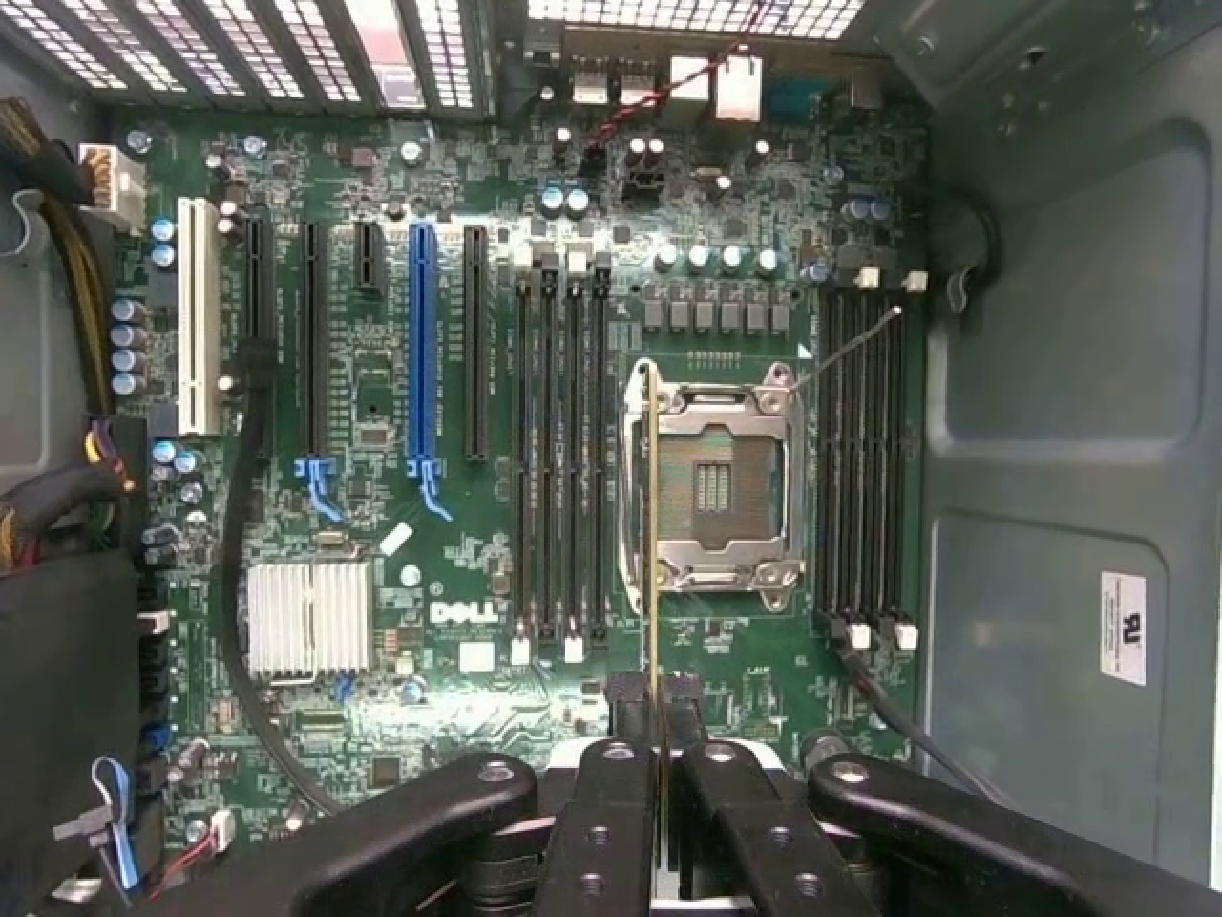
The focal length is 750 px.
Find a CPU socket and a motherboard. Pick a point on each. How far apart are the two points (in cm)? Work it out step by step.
CPU socket: at (732, 440), depth: about 30.6 cm
Motherboard: at (554, 344), depth: about 29.8 cm
Difference across the image: about 8.1 cm
Depth difference = 30.6 - 29.8 = 0.8 cm
Distance = sqrt(difference across the image^2 + depth difference^2) = sqrt(8.1^2 + 0.8^2) = 8.1 cm
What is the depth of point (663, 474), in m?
0.30
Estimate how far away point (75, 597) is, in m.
0.23
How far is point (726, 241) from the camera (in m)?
0.31
